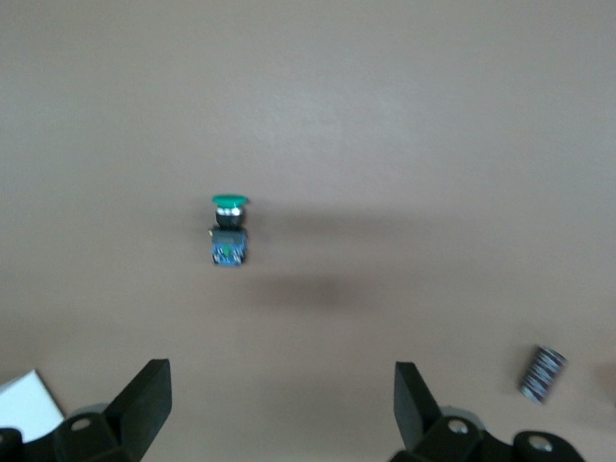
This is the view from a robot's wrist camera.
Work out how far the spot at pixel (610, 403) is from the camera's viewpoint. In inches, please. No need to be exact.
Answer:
19in.
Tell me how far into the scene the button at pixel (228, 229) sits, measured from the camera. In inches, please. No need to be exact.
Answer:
Depth: 17in.
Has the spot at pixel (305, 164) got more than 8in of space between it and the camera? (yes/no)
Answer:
Yes
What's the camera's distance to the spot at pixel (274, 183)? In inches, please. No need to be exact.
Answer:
About 18in.
